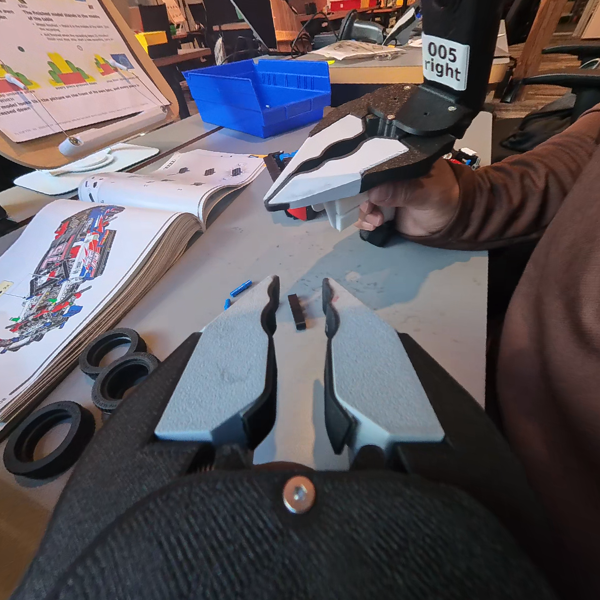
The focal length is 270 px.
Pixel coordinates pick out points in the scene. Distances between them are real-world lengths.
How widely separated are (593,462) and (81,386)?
315mm

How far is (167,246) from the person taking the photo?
28.8cm

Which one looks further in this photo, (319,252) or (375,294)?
(319,252)

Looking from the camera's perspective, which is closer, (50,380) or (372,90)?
(50,380)

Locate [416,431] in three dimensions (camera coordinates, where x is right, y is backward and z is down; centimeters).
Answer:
(2.8, -6.3, 3.1)

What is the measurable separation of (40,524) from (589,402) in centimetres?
28.7

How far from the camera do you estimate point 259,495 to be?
0.161 ft

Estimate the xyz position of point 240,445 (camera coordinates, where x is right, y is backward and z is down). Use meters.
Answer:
(-0.015, -0.070, 0.038)

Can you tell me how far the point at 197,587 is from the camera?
0.039 meters

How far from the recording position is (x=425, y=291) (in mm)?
245

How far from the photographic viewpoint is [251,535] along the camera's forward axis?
1.74 inches

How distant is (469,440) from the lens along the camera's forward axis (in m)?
0.061

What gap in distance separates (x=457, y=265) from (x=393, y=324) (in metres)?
0.105

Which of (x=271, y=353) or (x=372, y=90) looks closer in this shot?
(x=271, y=353)

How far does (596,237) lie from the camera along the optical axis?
136 millimetres

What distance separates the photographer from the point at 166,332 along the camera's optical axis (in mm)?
233

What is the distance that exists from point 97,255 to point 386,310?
0.287 meters

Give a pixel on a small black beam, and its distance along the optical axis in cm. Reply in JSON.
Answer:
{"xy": [297, 312], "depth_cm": 22.9}

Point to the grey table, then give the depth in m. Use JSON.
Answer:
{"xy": [416, 307], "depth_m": 0.233}
